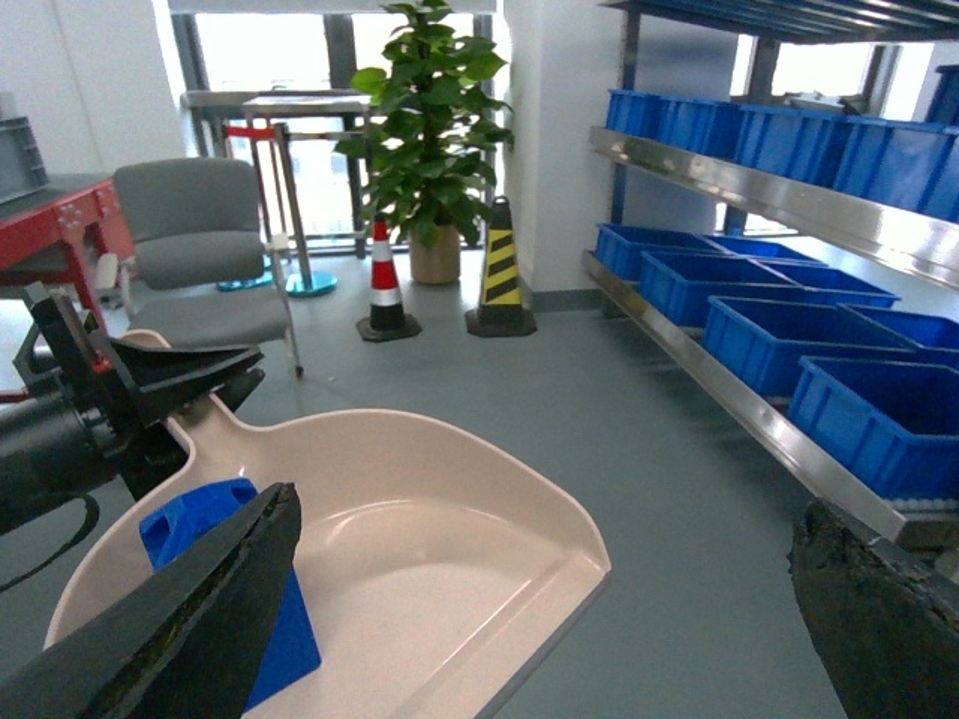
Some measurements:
Prompt: What planar move lines the claw up with the tray located at (451, 517), no forward motion (centimeters)? Number only. Use signs: + is left and down.
Response: +3.2, +15.9

Prompt: What is the forward (approach-axis) distance from the jaw tips to the tray located at (451, 517) (centimeters)? Number only.
Response: 16.4

